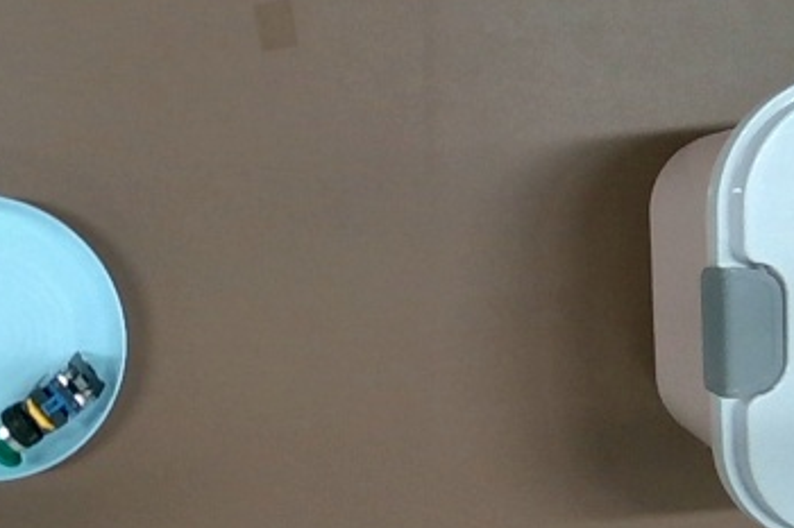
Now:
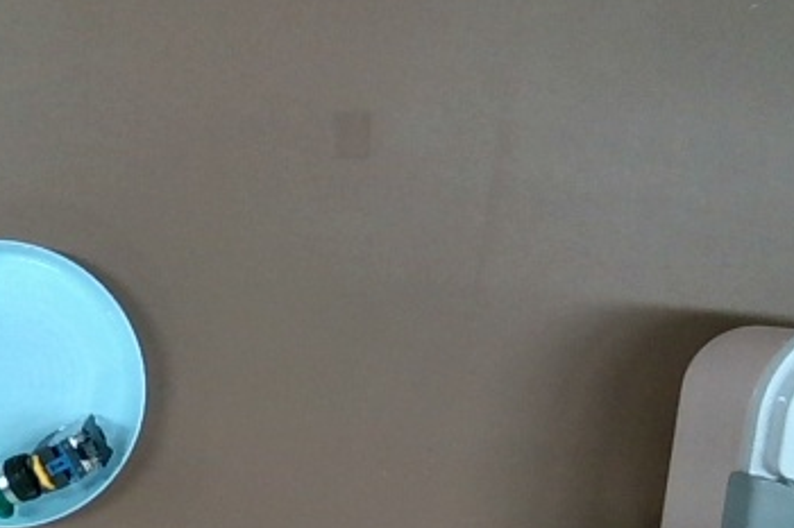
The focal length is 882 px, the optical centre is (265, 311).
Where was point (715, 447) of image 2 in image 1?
[688, 256]
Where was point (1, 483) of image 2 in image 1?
[2, 434]
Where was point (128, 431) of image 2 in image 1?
[116, 361]
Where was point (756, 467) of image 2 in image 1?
[724, 260]
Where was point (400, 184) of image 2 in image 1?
[334, 64]
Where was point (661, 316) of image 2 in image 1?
[617, 145]
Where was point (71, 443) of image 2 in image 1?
[61, 380]
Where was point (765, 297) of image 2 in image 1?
[717, 107]
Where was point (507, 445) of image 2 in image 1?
[488, 303]
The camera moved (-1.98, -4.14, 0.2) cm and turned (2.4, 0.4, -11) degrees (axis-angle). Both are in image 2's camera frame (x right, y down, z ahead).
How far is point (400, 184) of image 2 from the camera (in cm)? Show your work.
In image 1: (334, 64)
Lens distortion: small
Without the rotation = (334, 64) rotated by (-2.4, -0.4, 11) degrees = (369, 120)
Disparity in y = 120 - 184 = -64 px
Pixels from centre = 120 - 311 = -191 px
Depth = (focal length * move down - pixels from centre * move ahead) / disparity = (882 * (-4.14) - (-191) * 0.2) / (-64) = (-3651.48 - (-38.2)) / (-64) = -3613.28 / (-64) = 56.5 cm
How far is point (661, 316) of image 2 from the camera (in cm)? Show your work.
In image 1: (617, 145)
Lens distortion: small
Without the rotation = (617, 145) rotated by (-2.4, -0.4, 11) degrees = (630, 252)
Disparity in y = 252 - 316 = -64 px
Pixels from centre = 252 - 311 = -59 px
Depth = (focal length * move down - pixels from centre * move ahead) / disparity = (882 * (-4.14) - (-59) * 0.2) / (-64) = (-3651.48 - (-11.8)) / (-64) = -3639.68 / (-64) = 56.9 cm
